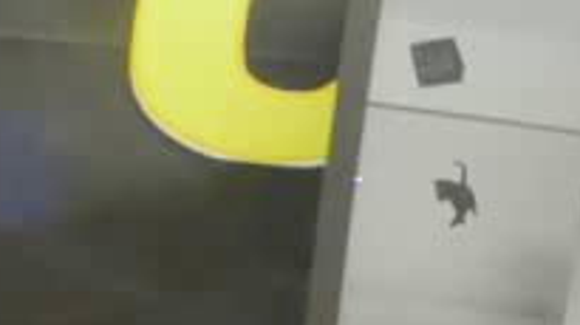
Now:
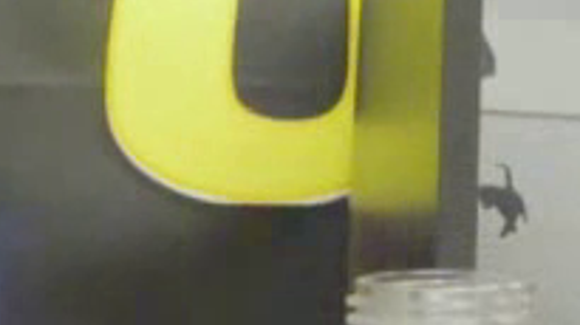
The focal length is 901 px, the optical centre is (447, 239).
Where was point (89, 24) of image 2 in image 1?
out of view
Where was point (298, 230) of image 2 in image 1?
[287, 189]
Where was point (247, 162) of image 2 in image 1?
[248, 125]
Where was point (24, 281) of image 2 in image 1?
[46, 218]
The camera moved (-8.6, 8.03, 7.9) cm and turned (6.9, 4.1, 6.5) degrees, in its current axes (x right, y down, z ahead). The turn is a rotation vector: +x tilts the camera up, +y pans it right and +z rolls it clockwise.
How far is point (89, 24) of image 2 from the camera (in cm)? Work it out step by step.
Same point in image 1: out of view, so can't triangulate
Depth by eye ≈ 74.1 cm
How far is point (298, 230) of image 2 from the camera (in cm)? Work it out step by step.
Same point in image 1: (287, 189)
Lens distortion: too large to triangulate
Depth by eye ≈ 77.0 cm
